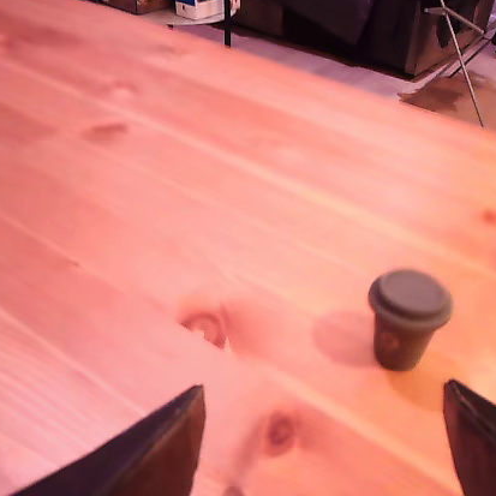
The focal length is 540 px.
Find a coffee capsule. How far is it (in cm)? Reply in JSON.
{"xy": [408, 320], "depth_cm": 22.7}
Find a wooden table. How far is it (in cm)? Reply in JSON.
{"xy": [93, 202], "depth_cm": 34.5}
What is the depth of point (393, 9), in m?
2.35
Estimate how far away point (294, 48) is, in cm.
271.4
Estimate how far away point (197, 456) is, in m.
0.12
